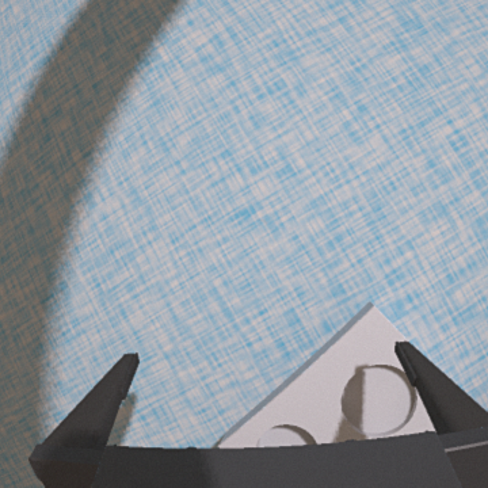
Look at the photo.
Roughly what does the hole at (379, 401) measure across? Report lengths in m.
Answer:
roughly 0.033 metres
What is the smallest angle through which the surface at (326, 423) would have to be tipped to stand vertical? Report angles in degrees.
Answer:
roughly 90°
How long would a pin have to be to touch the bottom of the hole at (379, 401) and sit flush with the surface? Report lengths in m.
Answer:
roughly 0.005 metres
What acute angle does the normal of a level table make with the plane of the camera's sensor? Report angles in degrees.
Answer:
roughly 78°
